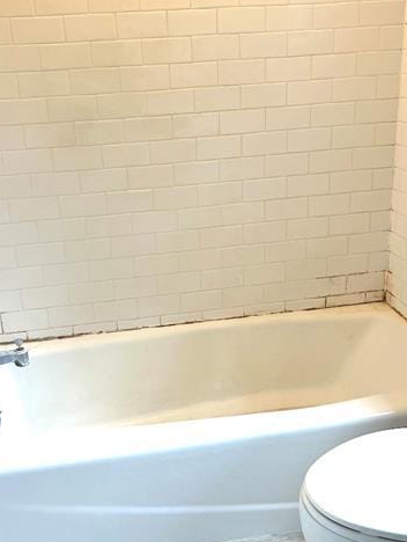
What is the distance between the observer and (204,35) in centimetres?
218

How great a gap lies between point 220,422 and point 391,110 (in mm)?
1276

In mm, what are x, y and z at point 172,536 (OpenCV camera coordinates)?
(-89, 764, 1911)

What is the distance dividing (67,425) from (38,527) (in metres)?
0.60

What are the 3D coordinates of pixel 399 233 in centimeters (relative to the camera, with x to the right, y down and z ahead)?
(72, -14, 246)

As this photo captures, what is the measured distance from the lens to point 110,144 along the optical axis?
223 cm

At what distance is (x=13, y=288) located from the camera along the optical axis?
2318 mm

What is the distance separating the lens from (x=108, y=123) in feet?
7.23

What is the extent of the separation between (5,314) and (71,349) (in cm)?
27

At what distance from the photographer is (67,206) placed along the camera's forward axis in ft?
7.43

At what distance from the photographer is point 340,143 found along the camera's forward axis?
239cm

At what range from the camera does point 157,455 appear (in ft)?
5.94

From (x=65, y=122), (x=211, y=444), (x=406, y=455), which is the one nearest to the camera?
(x=406, y=455)

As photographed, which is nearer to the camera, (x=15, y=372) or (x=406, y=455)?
(x=406, y=455)

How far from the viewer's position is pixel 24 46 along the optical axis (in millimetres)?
2081

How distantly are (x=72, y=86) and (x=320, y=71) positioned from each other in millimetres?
848

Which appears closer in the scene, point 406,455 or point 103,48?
point 406,455

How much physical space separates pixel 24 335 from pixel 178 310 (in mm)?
565

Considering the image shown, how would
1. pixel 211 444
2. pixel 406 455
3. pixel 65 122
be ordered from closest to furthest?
pixel 406 455
pixel 211 444
pixel 65 122

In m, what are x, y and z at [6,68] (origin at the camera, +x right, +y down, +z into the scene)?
(-0.63, -0.64, 2.09)

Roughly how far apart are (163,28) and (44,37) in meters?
0.38

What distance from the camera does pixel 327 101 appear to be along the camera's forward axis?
233 centimetres
